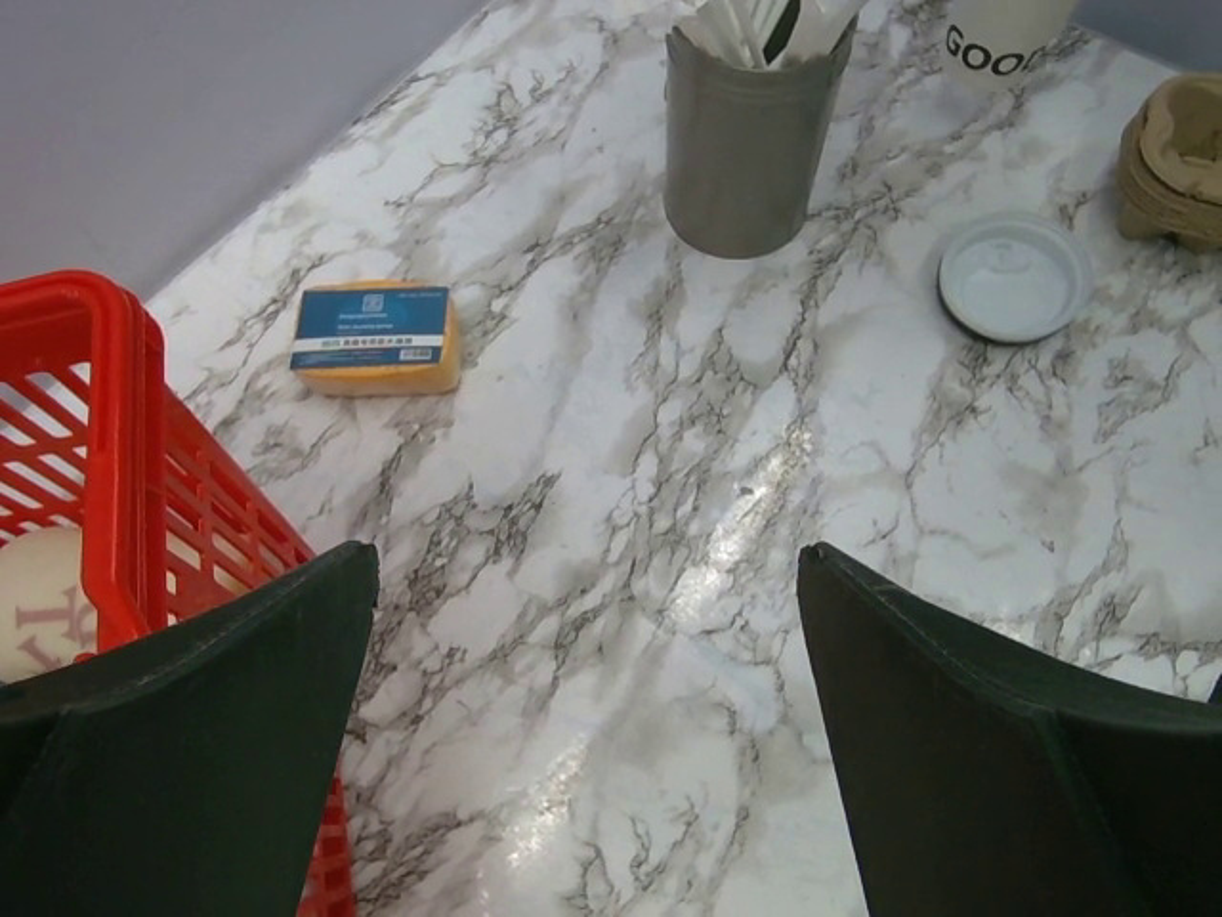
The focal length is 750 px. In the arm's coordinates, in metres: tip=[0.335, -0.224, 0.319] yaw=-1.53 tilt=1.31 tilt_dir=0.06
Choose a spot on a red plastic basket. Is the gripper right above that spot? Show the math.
Red plastic basket: pixel (107, 457)
Spot straight below the gripper: (634, 726)
Gap right in the image ≈ -0.152 m
Gap up in the image ≈ 0.052 m
Image right, in the arm's axes = (cos(yaw), sin(yaw)) = (cos(-1.53), sin(-1.53)) = (0.041, -0.999)
Image up, in the arm's axes = (-sin(yaw), cos(yaw)) = (0.999, 0.041)
Move = gap right × image right + gap up × image up = -0.152 × (0.041, -0.999) + 0.052 × (0.999, 0.041) = (0.046, 0.154) m
New position = tip + move = (0.335, -0.224) + (0.046, 0.154) = (0.381, -0.070) m
Length of the move = √(0.046² + 0.154²) = 0.161 m
Lined up (within 0.02 m)? 0.161 ≥ 0.02, so no
